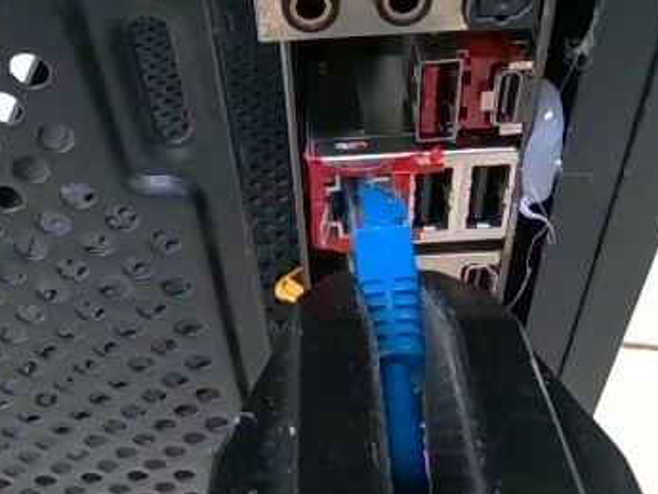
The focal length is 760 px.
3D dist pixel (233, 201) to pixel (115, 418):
6.4 centimeters.
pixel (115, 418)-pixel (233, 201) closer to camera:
Pixel (233, 201).
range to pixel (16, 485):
17.2 centimeters.
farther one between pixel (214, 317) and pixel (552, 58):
Pixel (214, 317).
